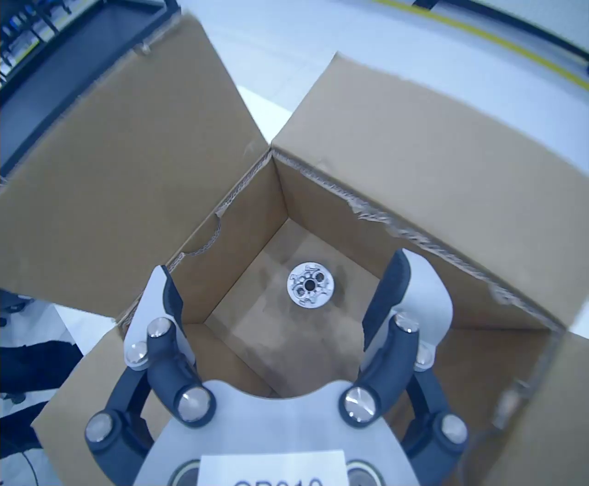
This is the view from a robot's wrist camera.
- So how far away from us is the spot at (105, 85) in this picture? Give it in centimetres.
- 13.3cm.
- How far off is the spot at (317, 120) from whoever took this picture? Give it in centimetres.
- 22.6cm.
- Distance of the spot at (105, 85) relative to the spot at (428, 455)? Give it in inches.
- 9.3in.
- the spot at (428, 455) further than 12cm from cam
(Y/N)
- N.
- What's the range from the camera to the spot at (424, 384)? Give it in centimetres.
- 7.7cm.
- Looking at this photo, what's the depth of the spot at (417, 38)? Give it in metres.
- 1.342m.
